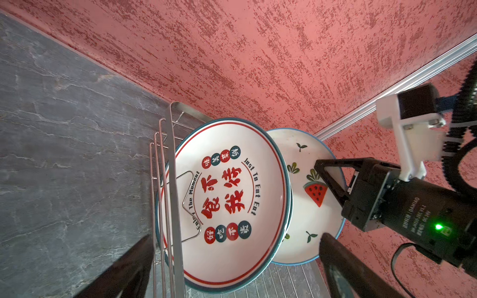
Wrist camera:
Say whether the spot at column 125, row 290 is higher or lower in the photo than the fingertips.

lower

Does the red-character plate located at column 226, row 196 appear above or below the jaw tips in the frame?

above

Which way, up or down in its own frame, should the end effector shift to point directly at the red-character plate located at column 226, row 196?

down

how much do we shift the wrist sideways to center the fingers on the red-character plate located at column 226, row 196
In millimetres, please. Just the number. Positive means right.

-11

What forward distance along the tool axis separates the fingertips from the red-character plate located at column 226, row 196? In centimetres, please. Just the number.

11.2

